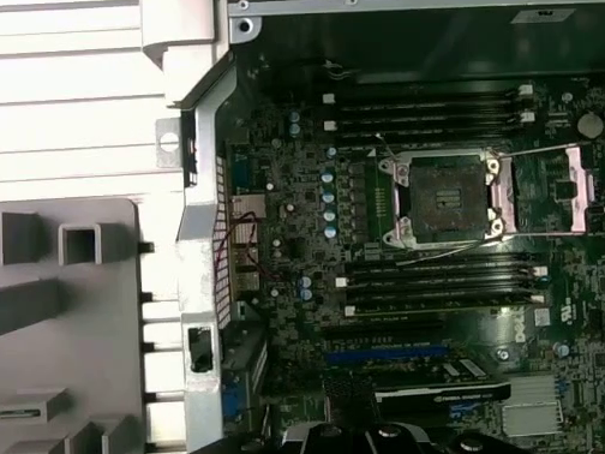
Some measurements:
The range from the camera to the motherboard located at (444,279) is 36 cm.
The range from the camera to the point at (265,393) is 30 cm.
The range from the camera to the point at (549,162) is 36 cm.
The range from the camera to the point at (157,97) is 39 cm.
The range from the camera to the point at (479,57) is 31 cm.
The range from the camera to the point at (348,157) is 36 cm.
